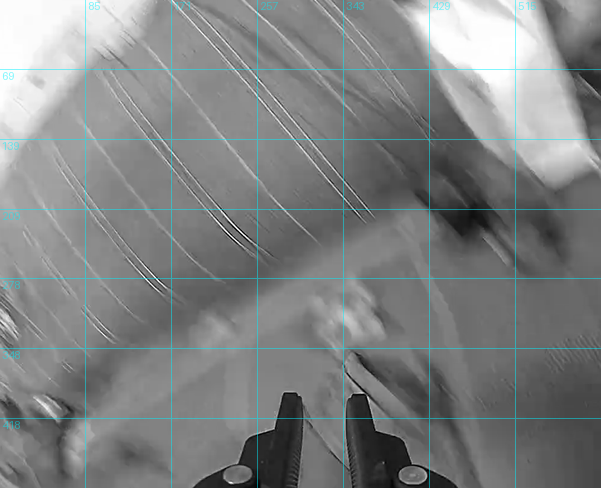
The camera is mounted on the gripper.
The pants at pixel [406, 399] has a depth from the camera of 27.5 centimeters.
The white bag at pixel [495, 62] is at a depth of 29.6 centimeters.
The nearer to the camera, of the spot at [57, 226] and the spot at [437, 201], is the spot at [437, 201].
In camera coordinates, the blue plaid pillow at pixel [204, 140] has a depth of 45.6 centimeters.
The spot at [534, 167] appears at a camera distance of 33.9 centimeters.
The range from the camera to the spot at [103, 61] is 41.7 centimeters.
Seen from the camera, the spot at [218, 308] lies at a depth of 55.2 centimeters.
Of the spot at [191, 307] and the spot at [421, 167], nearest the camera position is the spot at [421, 167].
